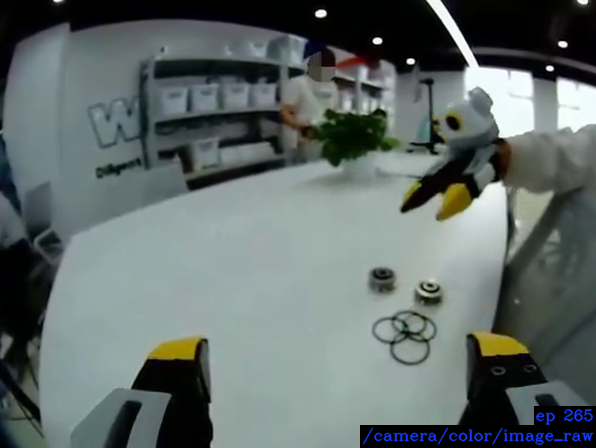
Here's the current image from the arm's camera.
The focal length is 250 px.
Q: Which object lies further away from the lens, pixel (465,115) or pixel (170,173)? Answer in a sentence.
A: Pixel (170,173) is more distant.
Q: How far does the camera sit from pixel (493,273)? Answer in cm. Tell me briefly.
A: About 32 cm from the camera.
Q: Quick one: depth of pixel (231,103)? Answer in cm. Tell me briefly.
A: About 215 cm.
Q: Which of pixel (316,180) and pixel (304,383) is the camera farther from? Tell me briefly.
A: Pixel (316,180), by depth.
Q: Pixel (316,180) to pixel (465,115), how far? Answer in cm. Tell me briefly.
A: Straight line: 84 cm.
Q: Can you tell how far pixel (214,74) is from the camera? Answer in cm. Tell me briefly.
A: Close to 232 cm.
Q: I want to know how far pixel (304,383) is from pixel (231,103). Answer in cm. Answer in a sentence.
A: The distance is about 243 cm.
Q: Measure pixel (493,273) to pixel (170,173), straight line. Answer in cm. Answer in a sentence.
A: They're about 134 cm apart.
